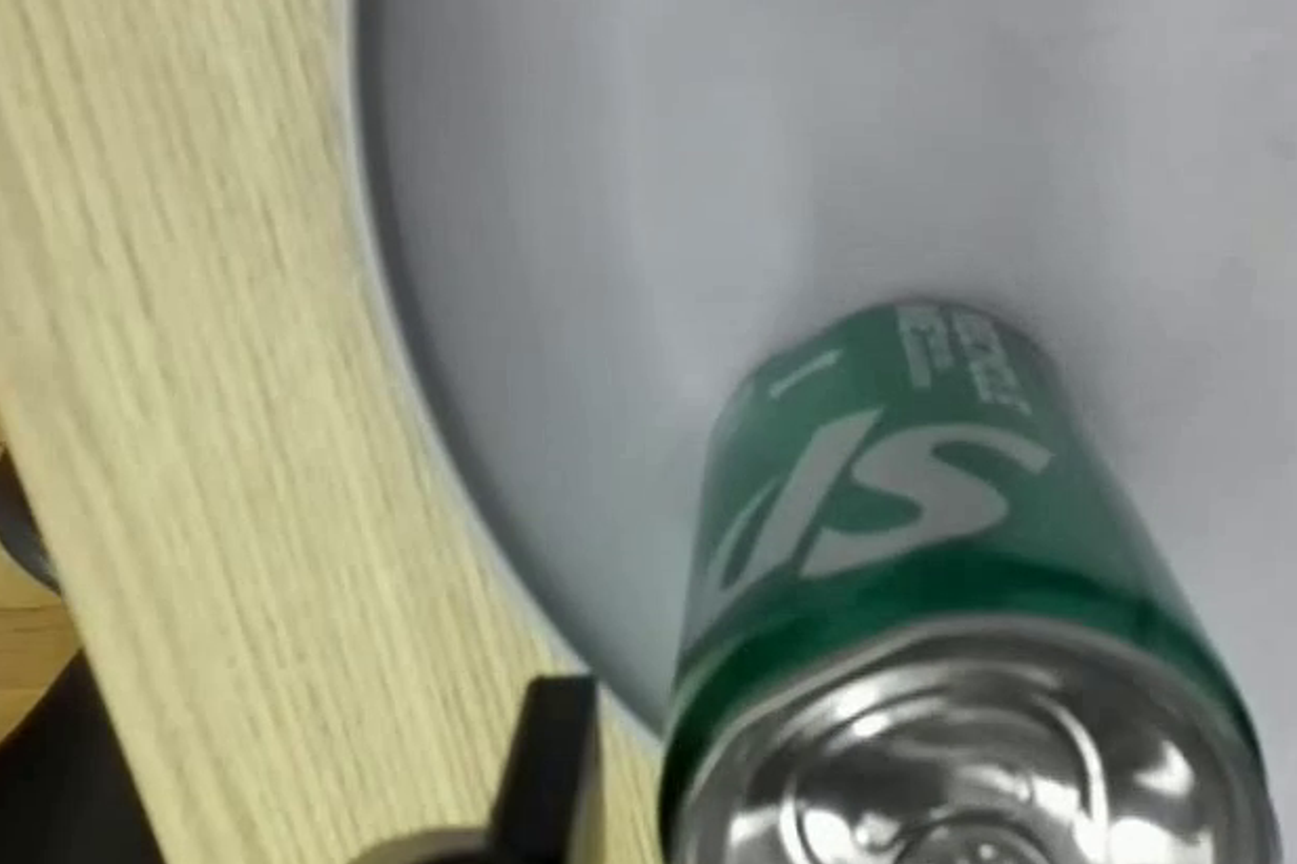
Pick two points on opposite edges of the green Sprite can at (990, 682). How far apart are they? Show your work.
Actual span ≈ 4.9 cm
Edge pixels: (674, 719), (1215, 657)
Span in pixels = √((1215 − 674)² + (719 − 657)²) = 545 px
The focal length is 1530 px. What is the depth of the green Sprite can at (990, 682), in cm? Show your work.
Distance = focal length × actual span / span in pixels = 1530 × 4.9 / 545 = 13.8 cm
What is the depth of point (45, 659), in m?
1.074
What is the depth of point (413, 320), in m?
0.214
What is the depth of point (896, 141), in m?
0.213
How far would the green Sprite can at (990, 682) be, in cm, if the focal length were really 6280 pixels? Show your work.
Distance = focal length × actual span / span in pixels = 6280 × 4.9 / 545 = 56.5 cm
